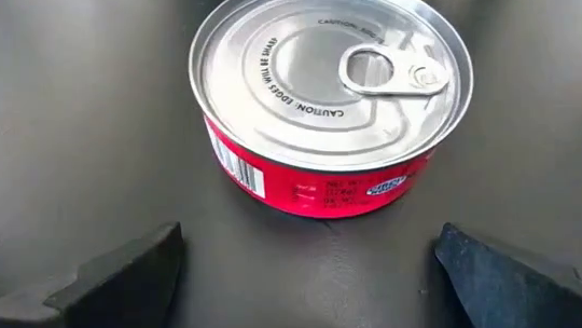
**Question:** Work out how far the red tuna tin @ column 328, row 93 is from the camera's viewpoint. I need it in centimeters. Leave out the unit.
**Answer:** 9.8

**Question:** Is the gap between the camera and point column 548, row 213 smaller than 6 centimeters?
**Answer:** nope

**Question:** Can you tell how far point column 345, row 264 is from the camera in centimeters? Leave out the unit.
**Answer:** 10.7

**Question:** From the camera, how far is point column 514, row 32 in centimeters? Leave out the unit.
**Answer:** 15.8

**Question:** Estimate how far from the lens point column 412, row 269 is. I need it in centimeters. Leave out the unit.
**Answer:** 10.7

